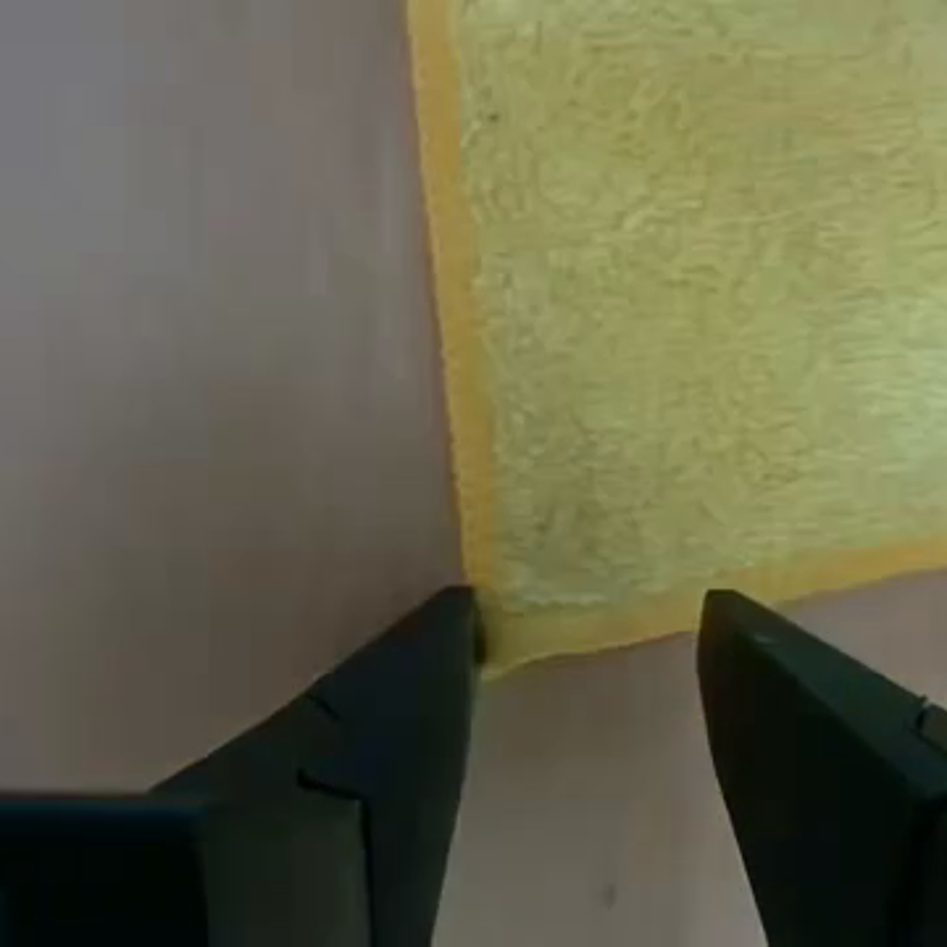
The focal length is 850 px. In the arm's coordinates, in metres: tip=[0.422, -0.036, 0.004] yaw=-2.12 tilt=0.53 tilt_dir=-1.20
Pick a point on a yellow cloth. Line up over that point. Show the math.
Yellow cloth: at (808, 211)
Spot straight below the gripper: (572, 627)
Error right in the picture ≈ 0.036 m
Error up in the picture ≈ 0.060 m
Picture right, in the arm's axes = (cos(yaw), sin(yaw)) = (cos(-2.12), sin(-2.12)) = (-0.522, -0.853)
Picture up, in the arm's axes = (-sin(yaw), cos(yaw)) = (0.853, -0.522)
Move = error right × picture right + error up × picture up = 0.036 × (-0.522, -0.853) + 0.060 × (0.853, -0.522) = (0.032, -0.062) m
New position = tip + move = (0.422, -0.036) + (0.032, -0.062) = (0.454, -0.098) m
Length of the move = √(0.032² + (-0.062)²) = 0.070 m
Lined up before moving (within 0.02 m)? 0.070 ≥ 0.02, so no
